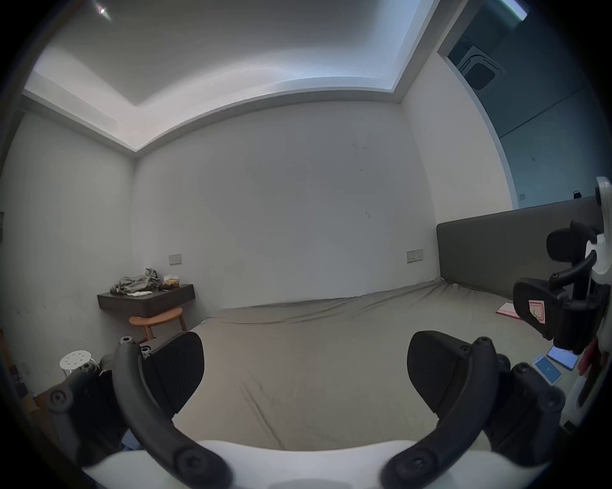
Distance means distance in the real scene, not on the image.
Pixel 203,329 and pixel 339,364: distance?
~0.93 metres
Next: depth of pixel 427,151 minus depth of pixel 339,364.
~0.68 metres
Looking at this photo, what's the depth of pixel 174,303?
~1.16 metres
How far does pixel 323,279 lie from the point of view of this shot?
~1.42 metres
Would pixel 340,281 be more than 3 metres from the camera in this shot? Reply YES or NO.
NO
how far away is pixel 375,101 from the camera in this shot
~1.40 metres
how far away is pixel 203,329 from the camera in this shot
~1.01 metres
